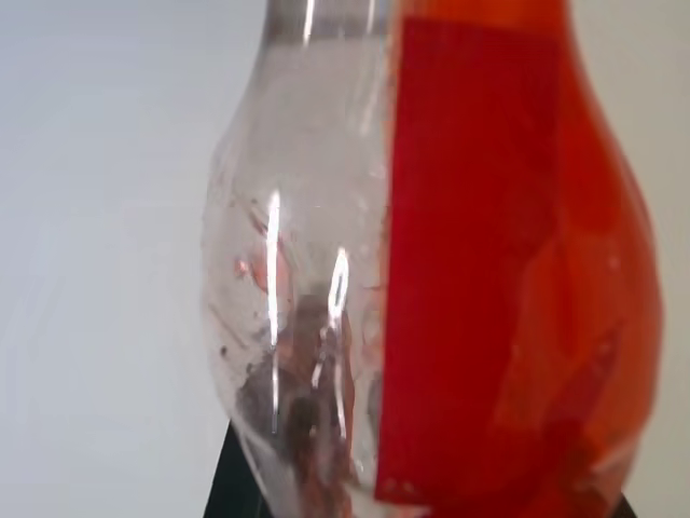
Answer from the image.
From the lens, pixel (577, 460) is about 0.089 m away.
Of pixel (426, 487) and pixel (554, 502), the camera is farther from pixel (554, 502).
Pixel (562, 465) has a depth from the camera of 0.079 m.
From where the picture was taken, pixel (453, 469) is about 0.069 m away.
